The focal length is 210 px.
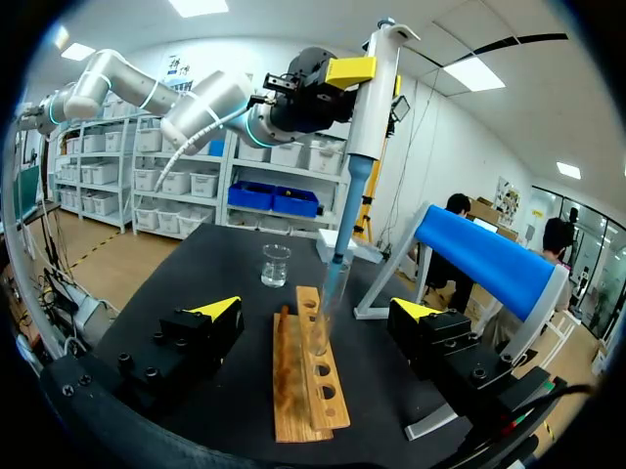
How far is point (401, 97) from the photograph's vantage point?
1.38 metres

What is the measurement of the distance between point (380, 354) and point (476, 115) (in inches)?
151.05

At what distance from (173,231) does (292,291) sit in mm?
1971

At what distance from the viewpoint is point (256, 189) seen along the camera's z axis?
2.14 metres

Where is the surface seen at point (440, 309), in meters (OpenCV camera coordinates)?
(1.276, 0.830, 1.746)

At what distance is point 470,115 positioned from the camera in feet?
7.61

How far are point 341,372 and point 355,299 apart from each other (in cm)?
22.2

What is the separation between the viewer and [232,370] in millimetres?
231

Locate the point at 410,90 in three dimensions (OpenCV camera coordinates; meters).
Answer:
(1.259, -1.880, 2.125)

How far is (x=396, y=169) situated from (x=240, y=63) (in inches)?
95.16

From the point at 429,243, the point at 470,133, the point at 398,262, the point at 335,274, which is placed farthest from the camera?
the point at 470,133

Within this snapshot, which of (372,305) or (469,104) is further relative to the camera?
(469,104)

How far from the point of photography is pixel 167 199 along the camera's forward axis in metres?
1.99

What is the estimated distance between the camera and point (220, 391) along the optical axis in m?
0.19

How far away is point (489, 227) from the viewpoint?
154.1 centimetres

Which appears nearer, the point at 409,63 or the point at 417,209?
the point at 409,63

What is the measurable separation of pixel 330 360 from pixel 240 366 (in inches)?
5.73

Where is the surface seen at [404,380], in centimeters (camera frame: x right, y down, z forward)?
(14.7, 25.6, 25.6)

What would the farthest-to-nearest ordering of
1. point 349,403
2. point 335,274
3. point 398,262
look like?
point 398,262
point 349,403
point 335,274

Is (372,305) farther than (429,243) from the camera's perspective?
Yes

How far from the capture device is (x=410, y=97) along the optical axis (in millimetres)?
2159

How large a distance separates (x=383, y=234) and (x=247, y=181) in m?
1.91

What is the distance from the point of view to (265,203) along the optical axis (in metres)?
1.82
